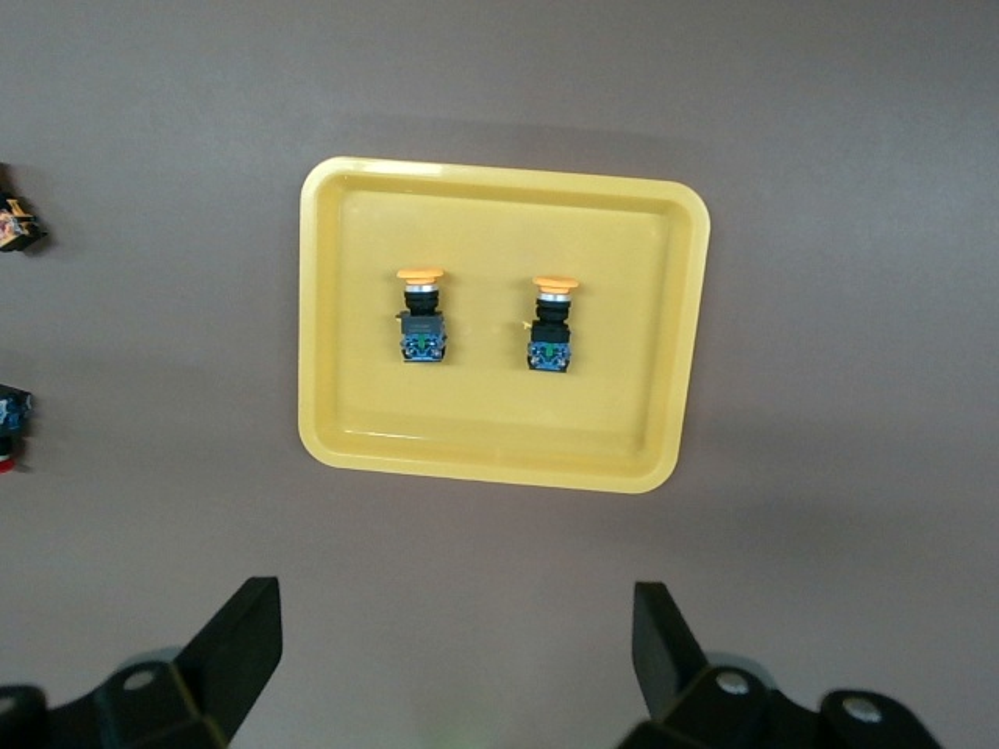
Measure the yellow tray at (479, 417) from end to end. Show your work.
Real size ≈ 33.3 cm
Opposite edges: (300, 308), (694, 340)
Size in pixels = sqrt((694 - 300)^2 + (340 - 308)^2) = 395 px
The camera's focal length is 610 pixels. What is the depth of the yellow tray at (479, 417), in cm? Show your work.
Depth = focal length * real size / size in pixels = 610 * 33.3 / 395 = 51.4 cm
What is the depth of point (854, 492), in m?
0.550
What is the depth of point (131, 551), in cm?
59.5
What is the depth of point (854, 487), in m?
0.549
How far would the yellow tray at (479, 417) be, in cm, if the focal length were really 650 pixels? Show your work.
Depth = focal length * real size / size in pixels = 650 * 33.3 / 395 = 54.8 cm
